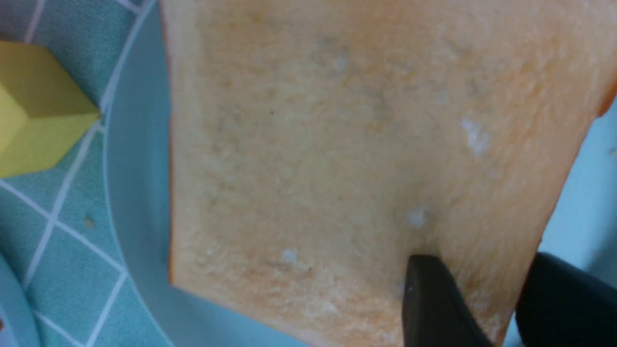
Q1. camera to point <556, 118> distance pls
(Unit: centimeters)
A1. ~9 cm

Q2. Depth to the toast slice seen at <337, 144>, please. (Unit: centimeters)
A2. ~11 cm

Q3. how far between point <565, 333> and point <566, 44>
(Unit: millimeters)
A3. ~63 mm

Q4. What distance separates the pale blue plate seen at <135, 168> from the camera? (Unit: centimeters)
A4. ~16 cm

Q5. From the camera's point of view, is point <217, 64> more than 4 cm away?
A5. yes

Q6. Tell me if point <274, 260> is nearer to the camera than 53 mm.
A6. no

